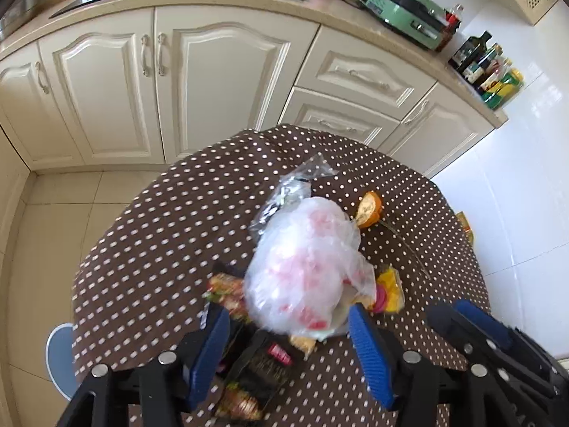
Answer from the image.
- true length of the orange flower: 4.0 centimeters
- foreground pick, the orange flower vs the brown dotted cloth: the brown dotted cloth
